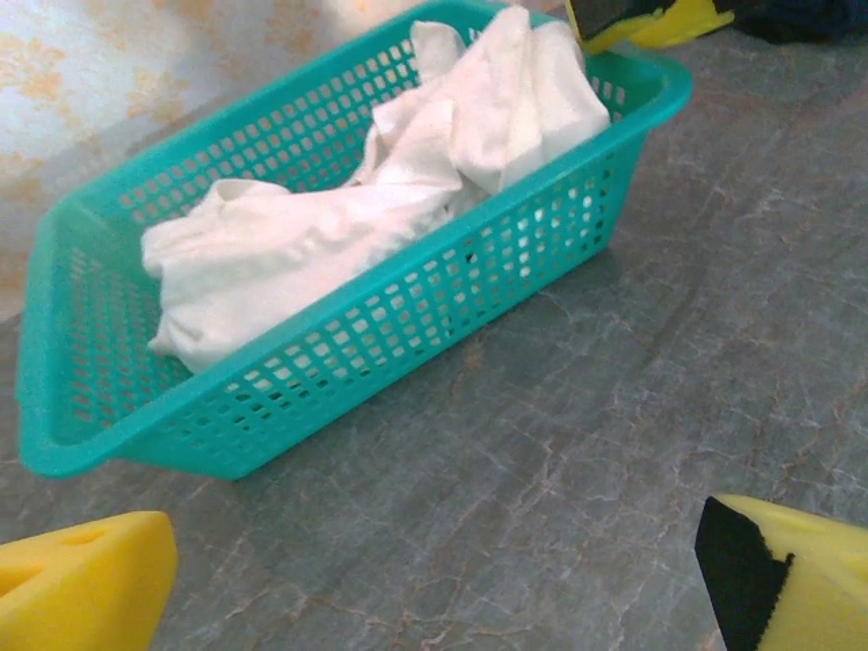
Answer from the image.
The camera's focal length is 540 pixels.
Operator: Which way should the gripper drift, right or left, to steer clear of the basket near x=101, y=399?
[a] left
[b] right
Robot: [b] right
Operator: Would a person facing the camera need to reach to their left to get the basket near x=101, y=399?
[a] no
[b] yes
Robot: [a] no
